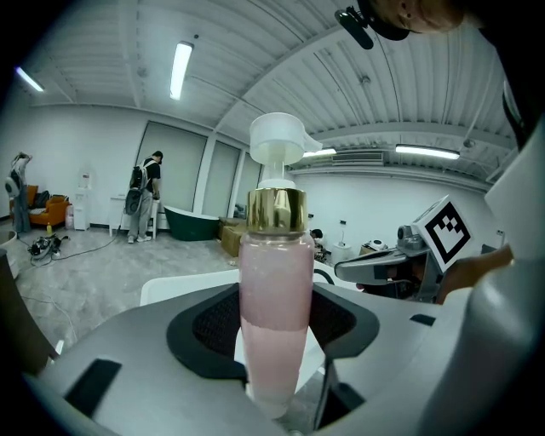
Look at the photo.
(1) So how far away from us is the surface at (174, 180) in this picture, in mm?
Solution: 2612 mm
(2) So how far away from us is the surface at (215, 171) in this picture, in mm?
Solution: 3182 mm
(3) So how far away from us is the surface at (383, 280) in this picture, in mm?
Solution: 128 mm
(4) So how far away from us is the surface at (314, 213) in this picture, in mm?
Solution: 4140 mm
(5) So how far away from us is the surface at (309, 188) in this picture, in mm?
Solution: 4333 mm
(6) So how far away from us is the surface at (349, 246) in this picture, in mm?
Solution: 2975 mm
